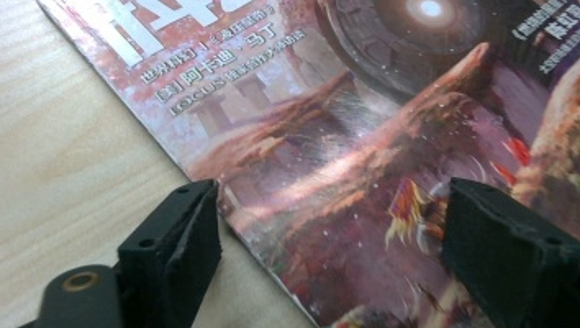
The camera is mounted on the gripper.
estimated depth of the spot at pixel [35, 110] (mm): 127
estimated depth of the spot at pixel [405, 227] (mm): 109
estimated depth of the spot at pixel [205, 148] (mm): 122
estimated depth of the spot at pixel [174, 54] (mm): 139
